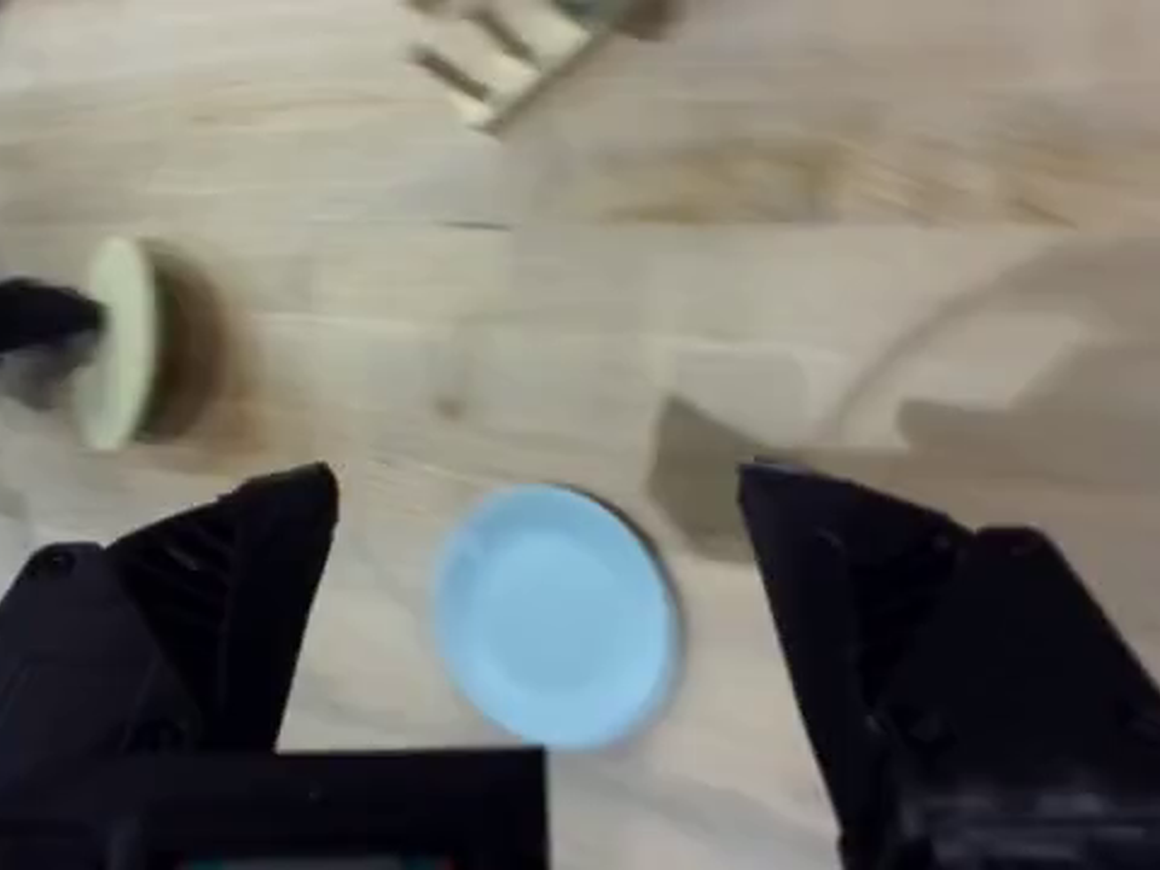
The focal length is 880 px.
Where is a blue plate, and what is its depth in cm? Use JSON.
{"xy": [554, 612], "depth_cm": 39.3}
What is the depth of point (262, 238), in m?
0.456
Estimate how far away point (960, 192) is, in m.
0.319
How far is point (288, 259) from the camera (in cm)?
45.0
